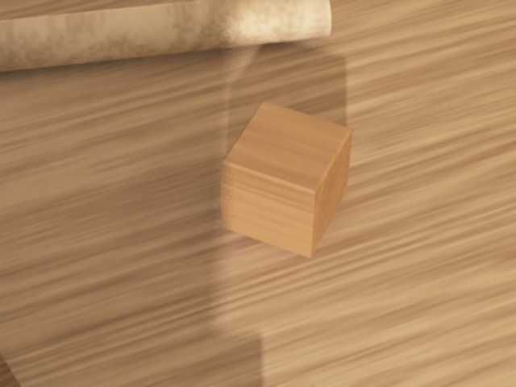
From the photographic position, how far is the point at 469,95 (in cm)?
56.9

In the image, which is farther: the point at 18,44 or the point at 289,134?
the point at 18,44

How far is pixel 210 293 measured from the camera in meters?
0.484

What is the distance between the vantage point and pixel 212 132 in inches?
21.64

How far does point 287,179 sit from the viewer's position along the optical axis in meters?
0.471

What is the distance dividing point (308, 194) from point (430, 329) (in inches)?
2.95

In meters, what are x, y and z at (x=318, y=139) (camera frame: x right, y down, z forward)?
(0.026, -0.023, 0.487)

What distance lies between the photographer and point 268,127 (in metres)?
0.491

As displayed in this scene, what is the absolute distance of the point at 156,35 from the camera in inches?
22.40

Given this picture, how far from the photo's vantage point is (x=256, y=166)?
0.476 metres

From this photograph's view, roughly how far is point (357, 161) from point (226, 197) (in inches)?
3.03

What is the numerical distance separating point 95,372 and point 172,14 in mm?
197

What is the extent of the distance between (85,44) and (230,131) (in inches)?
3.34

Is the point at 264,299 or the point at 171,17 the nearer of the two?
the point at 264,299

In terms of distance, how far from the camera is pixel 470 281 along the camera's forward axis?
1.606 ft

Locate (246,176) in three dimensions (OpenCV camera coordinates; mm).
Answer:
(-5, -7, 477)

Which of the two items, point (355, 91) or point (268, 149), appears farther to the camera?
point (355, 91)

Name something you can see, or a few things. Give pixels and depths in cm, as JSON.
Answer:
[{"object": "block", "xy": [285, 178], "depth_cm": 47.1}]
